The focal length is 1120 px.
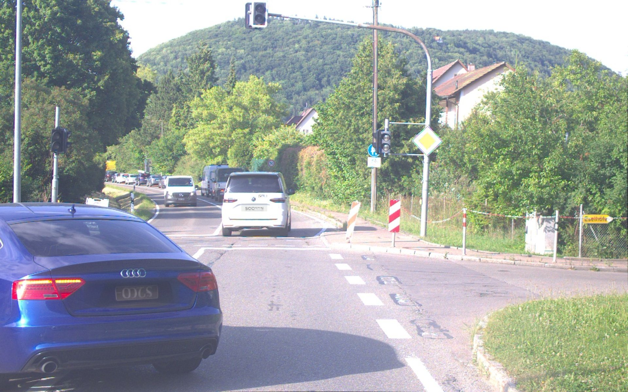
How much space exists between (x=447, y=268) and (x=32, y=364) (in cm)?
1530

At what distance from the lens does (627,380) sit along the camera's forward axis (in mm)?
8501

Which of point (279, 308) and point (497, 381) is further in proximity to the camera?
point (279, 308)

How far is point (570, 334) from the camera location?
11.0 meters

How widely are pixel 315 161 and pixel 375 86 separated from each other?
2038 cm

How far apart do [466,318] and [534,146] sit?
47.8 ft

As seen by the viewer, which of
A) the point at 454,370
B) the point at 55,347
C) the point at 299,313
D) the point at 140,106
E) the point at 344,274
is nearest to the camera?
the point at 55,347

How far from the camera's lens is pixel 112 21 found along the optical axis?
70504mm

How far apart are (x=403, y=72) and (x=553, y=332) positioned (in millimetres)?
42638

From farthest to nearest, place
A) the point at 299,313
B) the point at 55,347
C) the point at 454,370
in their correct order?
the point at 299,313, the point at 454,370, the point at 55,347

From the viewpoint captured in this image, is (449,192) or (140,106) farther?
(140,106)

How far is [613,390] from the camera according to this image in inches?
317

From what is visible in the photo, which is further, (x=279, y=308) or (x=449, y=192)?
(x=449, y=192)

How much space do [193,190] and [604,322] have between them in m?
57.1

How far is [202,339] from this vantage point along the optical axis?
7817 millimetres

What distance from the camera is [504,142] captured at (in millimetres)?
27555

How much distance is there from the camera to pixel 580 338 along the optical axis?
10.8 metres

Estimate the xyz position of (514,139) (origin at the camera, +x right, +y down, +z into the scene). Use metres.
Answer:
(4.97, -1.28, 27.53)

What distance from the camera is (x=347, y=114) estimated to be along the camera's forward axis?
5423cm

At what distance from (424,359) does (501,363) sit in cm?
118

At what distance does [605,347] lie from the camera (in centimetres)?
1031

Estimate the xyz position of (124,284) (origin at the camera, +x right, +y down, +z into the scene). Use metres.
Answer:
(-1.28, 0.63, 7.62)

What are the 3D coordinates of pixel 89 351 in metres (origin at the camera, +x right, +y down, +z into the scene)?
(-1.47, 1.05, 7.42)
